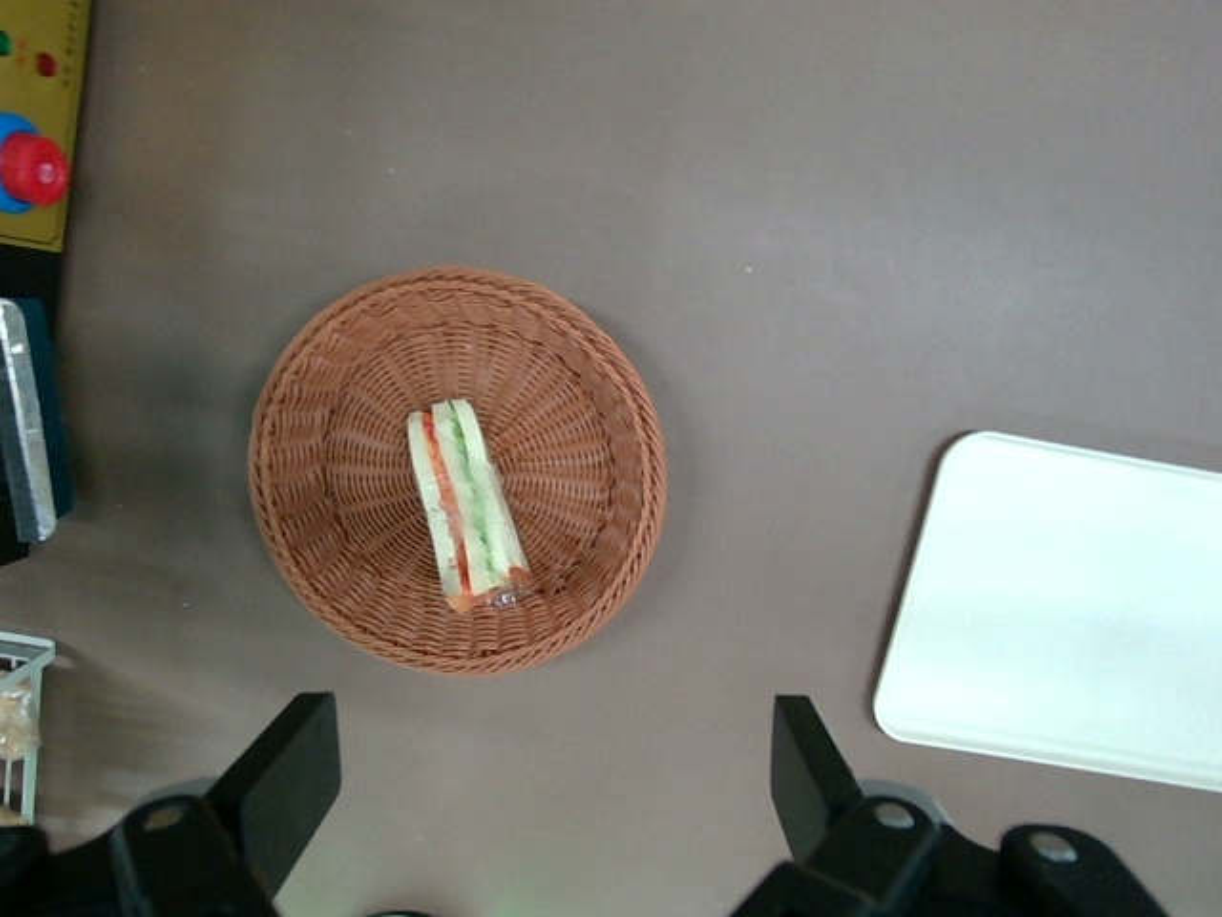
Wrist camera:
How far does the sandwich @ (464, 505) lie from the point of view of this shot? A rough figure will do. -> Its depth is about 49 cm.
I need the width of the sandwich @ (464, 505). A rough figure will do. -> Somewhere near 5 cm.
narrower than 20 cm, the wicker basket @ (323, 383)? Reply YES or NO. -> NO
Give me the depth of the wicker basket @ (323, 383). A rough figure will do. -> I'd estimate 53 cm.
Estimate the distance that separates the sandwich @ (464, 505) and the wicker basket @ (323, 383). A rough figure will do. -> ~15 cm
